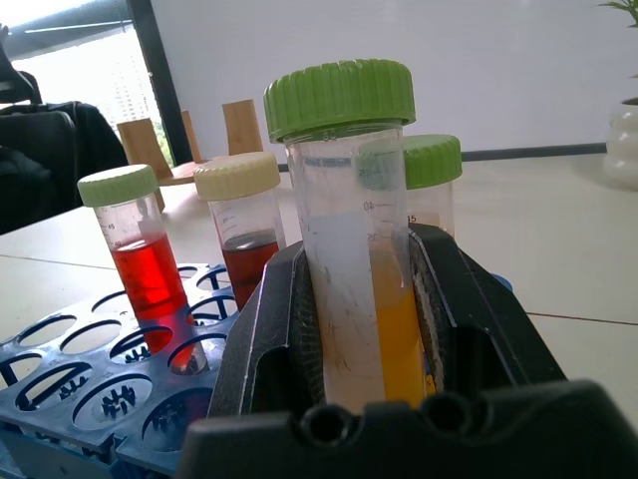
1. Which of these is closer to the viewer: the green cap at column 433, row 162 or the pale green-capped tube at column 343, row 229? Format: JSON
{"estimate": "pale green-capped tube"}
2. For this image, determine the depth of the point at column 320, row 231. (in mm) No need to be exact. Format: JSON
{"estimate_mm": 83}
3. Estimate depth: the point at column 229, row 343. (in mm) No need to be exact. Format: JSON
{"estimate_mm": 68}
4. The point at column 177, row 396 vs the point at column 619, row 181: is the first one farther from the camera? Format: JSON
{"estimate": false}
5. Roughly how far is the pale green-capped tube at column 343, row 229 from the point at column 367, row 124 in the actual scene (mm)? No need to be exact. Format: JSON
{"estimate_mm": 21}
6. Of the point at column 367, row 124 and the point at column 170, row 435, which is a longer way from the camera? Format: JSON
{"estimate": "point at column 170, row 435"}
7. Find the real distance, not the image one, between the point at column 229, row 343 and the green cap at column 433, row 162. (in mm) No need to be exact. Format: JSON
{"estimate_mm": 83}
